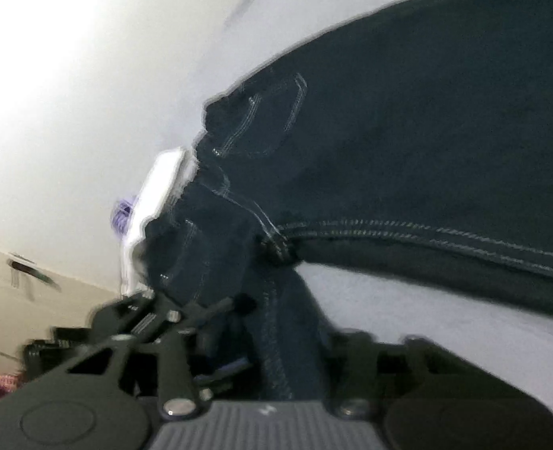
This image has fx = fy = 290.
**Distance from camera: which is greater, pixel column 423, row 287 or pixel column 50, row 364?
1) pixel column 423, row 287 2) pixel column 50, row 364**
2

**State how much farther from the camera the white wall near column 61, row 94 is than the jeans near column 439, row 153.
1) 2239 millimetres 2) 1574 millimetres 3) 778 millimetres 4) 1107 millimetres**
4

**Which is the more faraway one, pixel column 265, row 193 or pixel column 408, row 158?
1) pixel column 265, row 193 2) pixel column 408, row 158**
1

